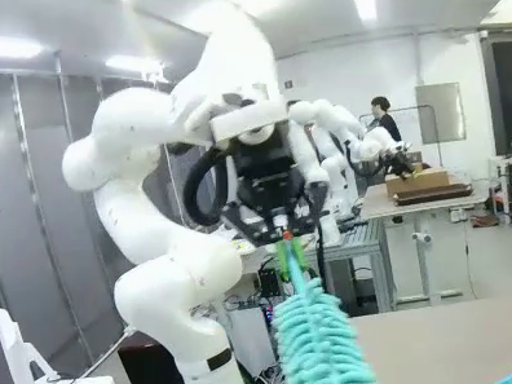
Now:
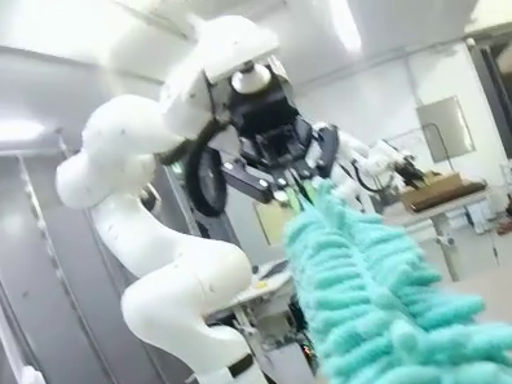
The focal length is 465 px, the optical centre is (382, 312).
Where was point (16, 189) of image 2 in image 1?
[4, 106]
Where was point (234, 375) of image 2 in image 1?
[212, 368]
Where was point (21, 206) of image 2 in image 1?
[6, 124]
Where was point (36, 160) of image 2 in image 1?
[30, 80]
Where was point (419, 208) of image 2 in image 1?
[402, 201]
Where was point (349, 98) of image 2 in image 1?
[352, 65]
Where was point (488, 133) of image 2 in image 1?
[482, 125]
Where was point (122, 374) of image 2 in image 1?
[81, 305]
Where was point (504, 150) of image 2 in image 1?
[495, 146]
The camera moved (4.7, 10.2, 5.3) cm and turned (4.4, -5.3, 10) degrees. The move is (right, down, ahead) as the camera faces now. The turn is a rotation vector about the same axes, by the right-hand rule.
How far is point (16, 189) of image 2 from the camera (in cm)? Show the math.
Same point in image 1: (4, 106)
Lens distortion: too large to triangulate
Estimated depth ~ 292.1 cm
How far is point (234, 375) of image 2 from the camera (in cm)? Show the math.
Same point in image 1: (212, 368)
Lens distortion: too large to triangulate
Estimated depth ~ 78.2 cm
